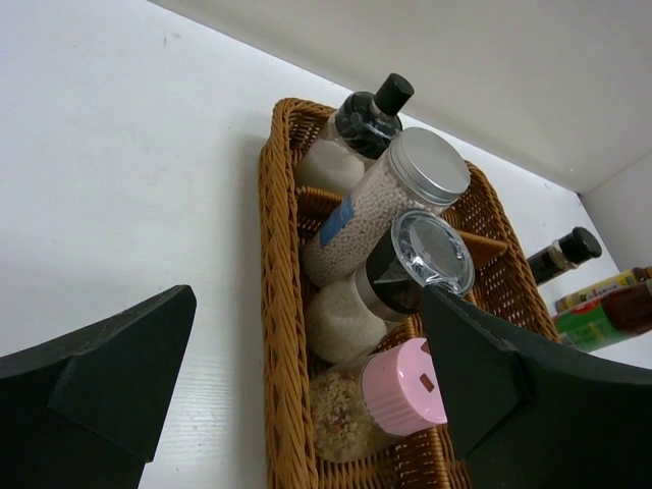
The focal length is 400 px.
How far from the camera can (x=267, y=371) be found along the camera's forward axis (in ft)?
0.943

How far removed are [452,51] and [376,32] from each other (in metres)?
0.120

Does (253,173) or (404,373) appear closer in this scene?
(404,373)

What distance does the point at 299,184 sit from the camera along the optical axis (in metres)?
0.386

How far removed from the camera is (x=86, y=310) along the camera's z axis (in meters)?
0.260

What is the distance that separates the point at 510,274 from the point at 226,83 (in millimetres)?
386

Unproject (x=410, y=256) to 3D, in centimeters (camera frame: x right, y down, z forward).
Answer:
(5.2, 0.3, 22.4)

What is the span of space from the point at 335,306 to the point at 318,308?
0.065 ft

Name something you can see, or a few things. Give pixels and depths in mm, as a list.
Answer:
- pink cap [406, 385]: 205 mm

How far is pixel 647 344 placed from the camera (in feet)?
1.992

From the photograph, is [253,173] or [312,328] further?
[253,173]

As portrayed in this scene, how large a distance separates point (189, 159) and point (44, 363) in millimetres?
318

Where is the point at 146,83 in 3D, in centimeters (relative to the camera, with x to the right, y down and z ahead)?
(-17.3, -16.8, 39.5)

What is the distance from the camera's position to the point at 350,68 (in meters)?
0.590

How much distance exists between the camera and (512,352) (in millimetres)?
80

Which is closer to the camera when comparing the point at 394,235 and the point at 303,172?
the point at 394,235

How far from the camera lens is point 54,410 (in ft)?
0.242

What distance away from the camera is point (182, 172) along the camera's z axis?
35.7 cm
